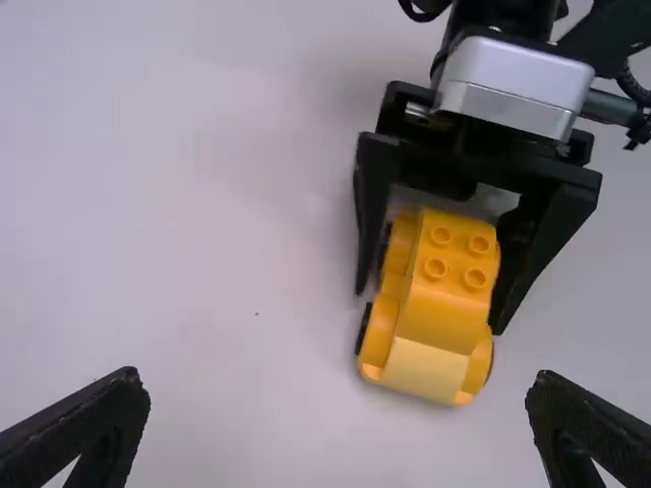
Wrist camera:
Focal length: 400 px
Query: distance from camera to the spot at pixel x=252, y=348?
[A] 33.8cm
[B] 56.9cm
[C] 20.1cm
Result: C
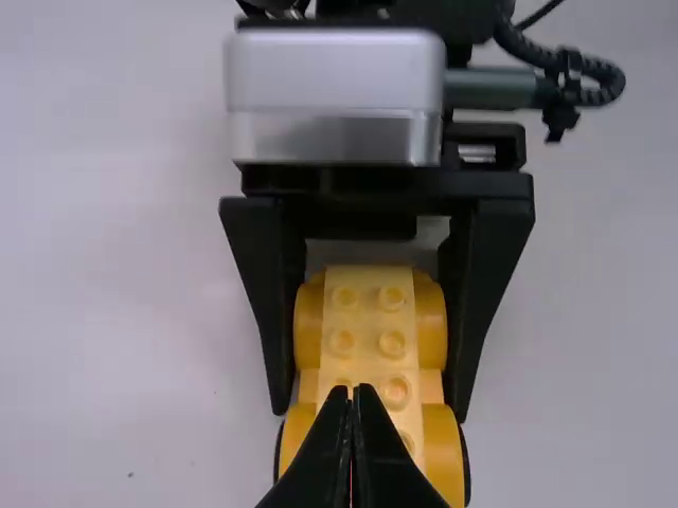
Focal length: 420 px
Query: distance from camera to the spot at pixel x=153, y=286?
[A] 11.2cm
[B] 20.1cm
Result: B
